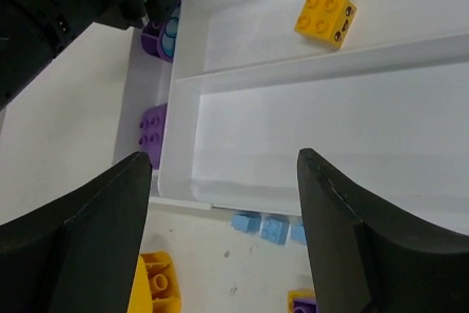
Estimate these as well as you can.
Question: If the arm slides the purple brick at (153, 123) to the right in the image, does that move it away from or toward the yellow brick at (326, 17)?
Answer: toward

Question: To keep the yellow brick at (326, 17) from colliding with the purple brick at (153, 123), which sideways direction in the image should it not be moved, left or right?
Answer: left

